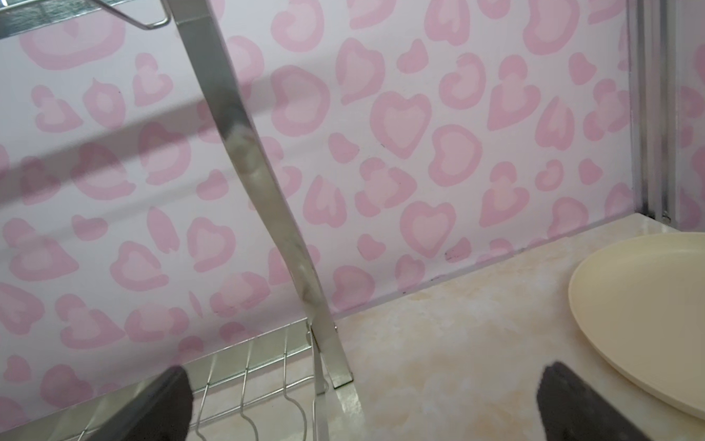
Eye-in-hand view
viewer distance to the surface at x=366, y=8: 36.1 centimetres.
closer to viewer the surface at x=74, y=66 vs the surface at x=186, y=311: The surface at x=74, y=66.
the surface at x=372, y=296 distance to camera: 47.8 centimetres.
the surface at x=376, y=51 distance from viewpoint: 37.7 centimetres.
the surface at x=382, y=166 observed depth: 42.1 centimetres.
